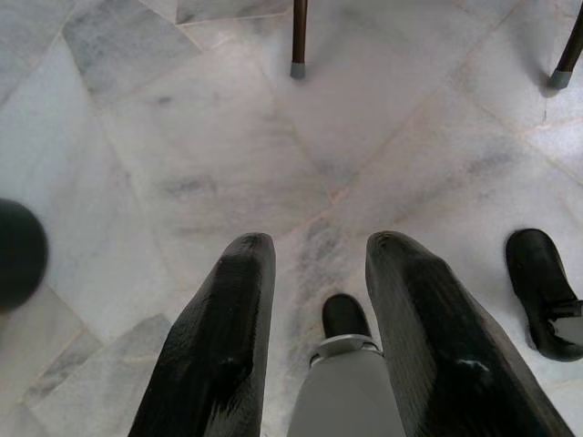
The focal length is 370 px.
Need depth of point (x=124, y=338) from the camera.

Its depth is about 693 millimetres.

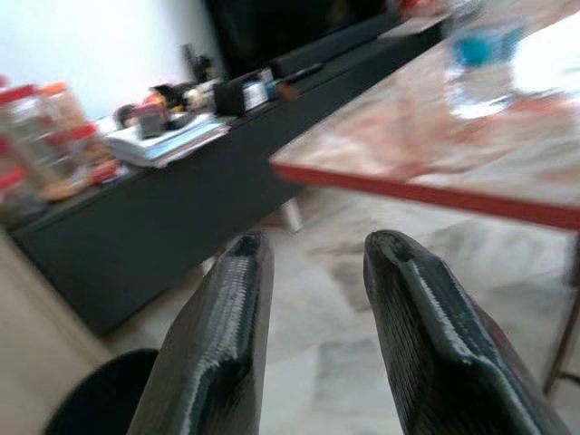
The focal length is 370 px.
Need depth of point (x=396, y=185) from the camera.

Its depth is about 284 millimetres.

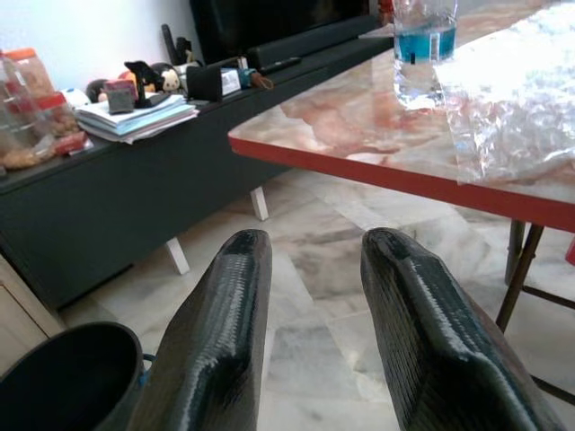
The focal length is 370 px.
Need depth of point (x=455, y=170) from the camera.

Its depth is about 247 millimetres.

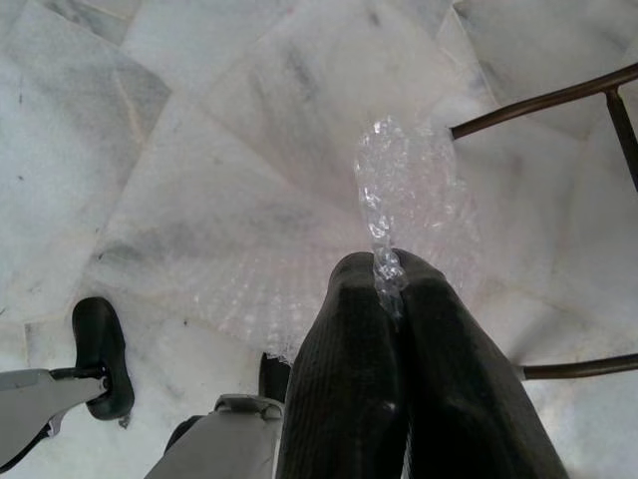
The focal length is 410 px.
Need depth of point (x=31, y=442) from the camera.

Its depth is about 457 millimetres.

